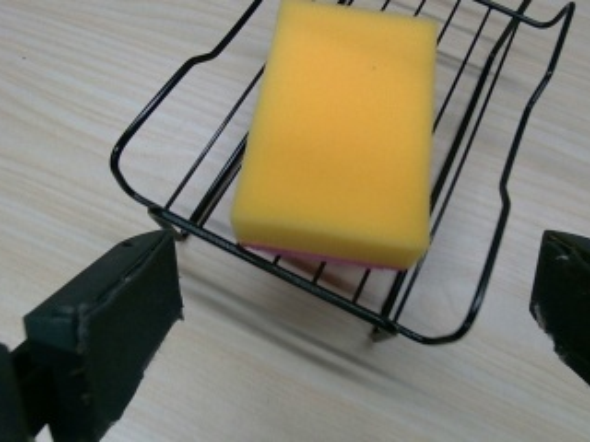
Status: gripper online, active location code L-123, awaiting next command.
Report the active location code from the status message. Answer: The active location code is L-123.
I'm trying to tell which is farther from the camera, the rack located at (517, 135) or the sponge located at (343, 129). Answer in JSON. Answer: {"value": "rack"}
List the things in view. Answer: In view are a yellow sponge with a pink underside, a black wire rack, a light wood-grain surface and two dark gripper fingers.
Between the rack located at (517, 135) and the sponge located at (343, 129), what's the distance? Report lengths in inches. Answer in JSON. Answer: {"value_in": 5}
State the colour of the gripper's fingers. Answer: The gripper's fingers are black.
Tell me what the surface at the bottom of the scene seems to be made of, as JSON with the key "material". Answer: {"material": "wood or wood-look laminate"}
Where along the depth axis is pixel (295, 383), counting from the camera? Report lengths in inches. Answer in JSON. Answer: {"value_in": 7}
